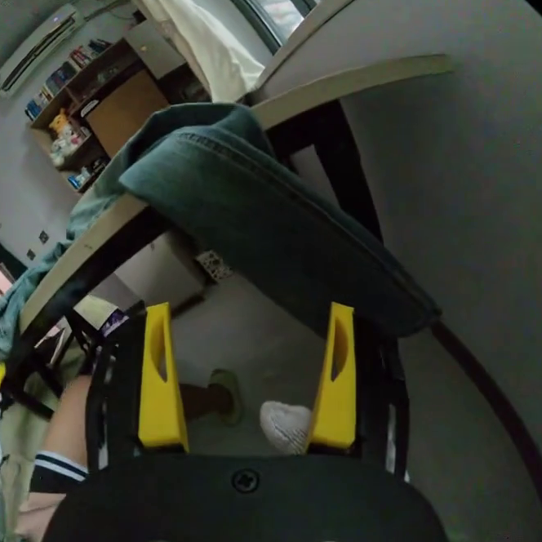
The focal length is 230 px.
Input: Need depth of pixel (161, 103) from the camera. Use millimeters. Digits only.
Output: 1125
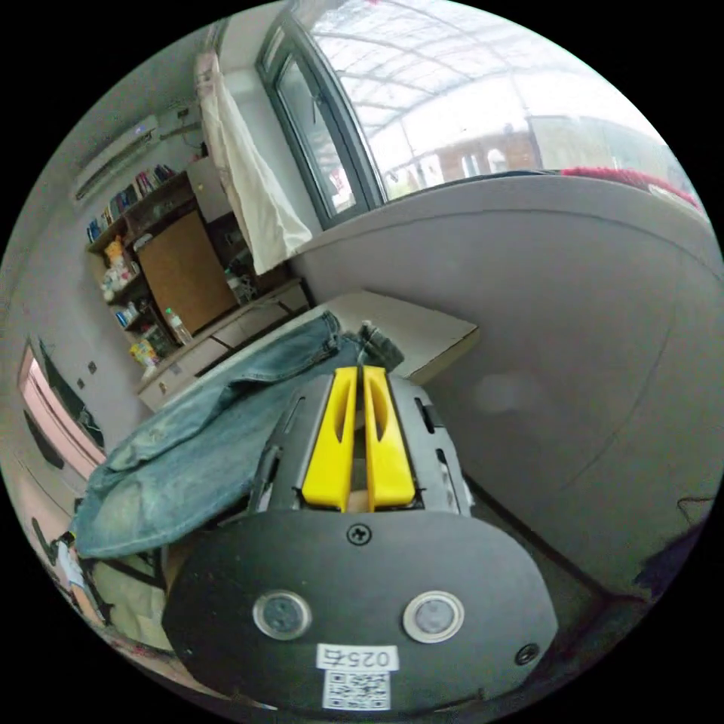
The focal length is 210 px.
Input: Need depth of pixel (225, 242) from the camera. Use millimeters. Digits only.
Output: 1178
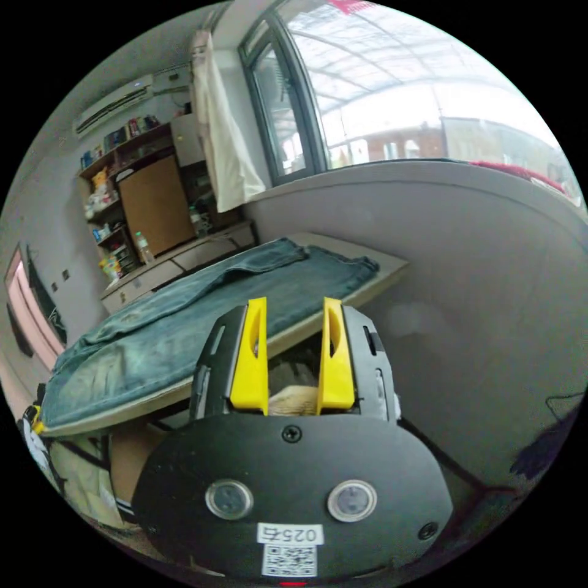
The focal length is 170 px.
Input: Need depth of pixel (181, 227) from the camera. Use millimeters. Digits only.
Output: 1084
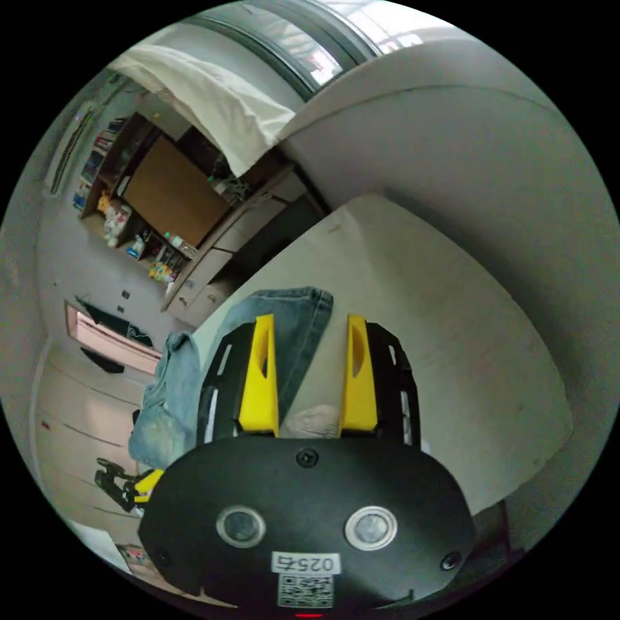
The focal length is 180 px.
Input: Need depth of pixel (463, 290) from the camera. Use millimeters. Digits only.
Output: 124
